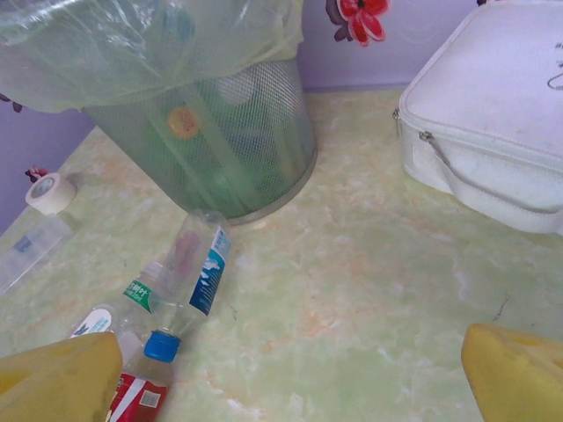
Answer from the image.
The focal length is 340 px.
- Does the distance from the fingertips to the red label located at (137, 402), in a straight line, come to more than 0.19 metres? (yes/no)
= Yes
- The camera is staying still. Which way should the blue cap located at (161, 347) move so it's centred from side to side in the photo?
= right
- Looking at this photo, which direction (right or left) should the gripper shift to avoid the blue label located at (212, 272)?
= right
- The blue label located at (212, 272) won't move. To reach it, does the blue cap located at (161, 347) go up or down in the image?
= up
